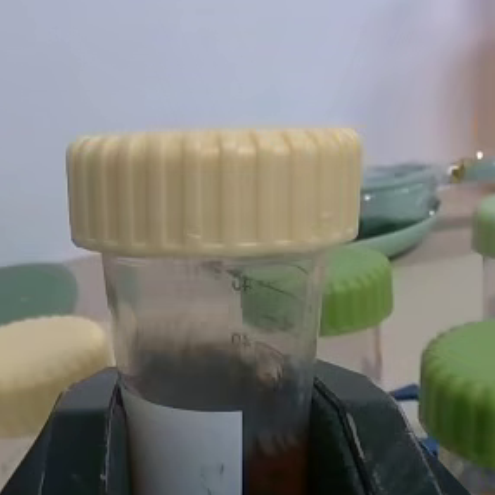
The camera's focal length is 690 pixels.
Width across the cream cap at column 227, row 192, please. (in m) 0.012
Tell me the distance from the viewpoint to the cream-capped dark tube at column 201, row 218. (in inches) 2.7
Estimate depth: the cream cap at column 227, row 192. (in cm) 6.7
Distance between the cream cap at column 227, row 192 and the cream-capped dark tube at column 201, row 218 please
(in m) 0.004
